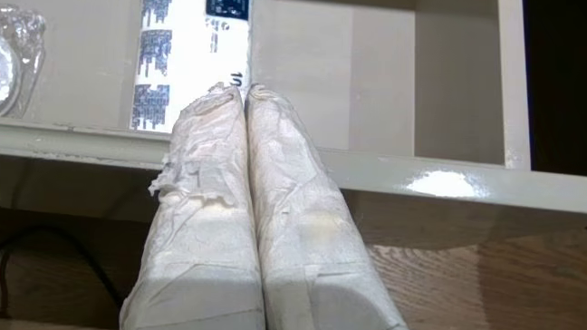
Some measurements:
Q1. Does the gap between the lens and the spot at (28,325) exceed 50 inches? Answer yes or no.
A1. no

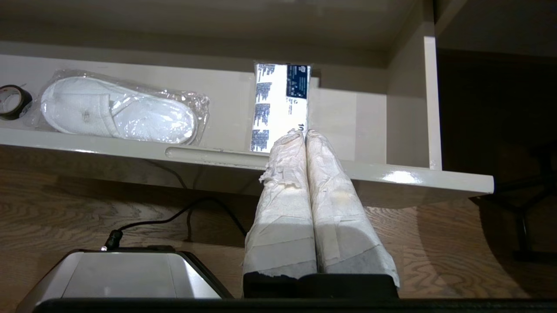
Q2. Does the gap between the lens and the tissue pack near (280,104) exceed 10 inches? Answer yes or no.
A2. yes

